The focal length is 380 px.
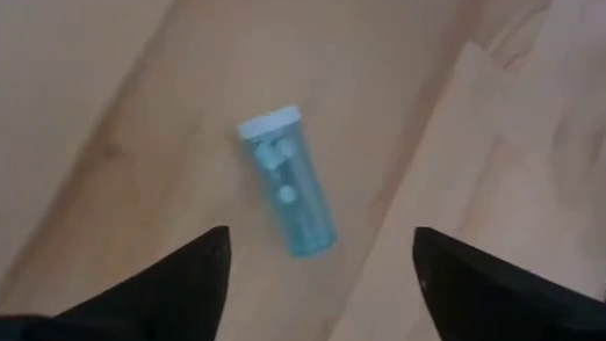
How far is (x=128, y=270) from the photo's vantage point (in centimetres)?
15.4

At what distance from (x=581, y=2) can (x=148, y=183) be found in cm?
31.5

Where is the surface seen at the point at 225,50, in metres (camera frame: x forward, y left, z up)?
(0.171, 0.035, 0.055)

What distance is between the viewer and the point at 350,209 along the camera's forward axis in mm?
197

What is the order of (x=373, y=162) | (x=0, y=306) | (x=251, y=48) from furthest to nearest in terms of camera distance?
(x=373, y=162) > (x=251, y=48) > (x=0, y=306)

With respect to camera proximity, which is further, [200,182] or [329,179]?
[329,179]

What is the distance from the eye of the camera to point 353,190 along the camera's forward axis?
0.650 feet

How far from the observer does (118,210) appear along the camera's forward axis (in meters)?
0.153

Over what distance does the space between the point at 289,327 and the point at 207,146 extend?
0.318 feet

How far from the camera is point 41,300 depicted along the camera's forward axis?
14.1 cm

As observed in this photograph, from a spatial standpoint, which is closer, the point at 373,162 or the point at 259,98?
the point at 259,98

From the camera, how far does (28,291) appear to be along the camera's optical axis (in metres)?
0.140

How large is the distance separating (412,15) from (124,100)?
15.9 centimetres

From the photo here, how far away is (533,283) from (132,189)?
0.143 metres

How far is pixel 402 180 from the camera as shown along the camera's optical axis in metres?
0.211

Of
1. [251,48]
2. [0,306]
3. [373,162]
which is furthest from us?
[373,162]

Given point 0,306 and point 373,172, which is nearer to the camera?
point 0,306

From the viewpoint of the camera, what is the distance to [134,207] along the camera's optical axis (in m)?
0.155

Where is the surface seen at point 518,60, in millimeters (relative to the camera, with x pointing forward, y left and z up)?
(249, -140, 71)

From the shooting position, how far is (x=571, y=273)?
0.273 metres

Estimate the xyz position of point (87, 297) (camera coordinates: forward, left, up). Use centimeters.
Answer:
(14.8, 8.8, -5.2)

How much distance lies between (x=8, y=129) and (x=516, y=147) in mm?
273

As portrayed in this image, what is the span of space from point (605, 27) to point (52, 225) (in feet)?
1.233
